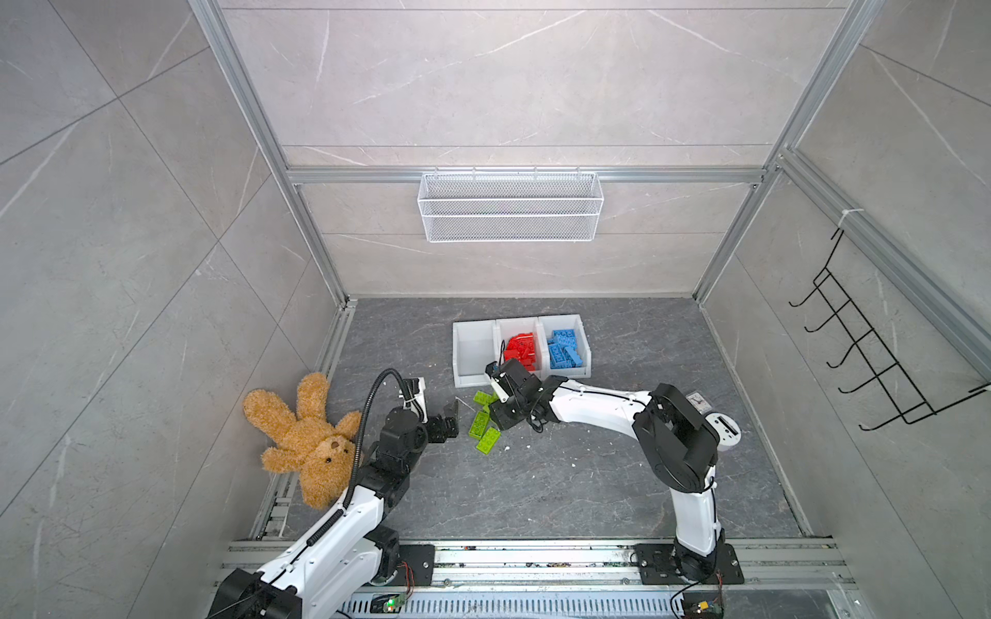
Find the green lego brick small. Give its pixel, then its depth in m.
(487, 444), 0.908 m
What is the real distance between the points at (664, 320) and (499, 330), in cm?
53.2
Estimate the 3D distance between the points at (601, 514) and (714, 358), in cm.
57.4
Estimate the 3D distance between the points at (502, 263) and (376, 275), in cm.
41.0
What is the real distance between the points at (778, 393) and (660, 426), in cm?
66.6
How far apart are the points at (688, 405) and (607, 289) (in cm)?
76.2
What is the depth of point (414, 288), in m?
1.259
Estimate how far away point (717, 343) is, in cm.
117.7
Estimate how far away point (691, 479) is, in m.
0.498
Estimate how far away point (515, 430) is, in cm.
93.8
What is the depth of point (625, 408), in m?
0.556
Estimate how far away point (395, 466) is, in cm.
64.5
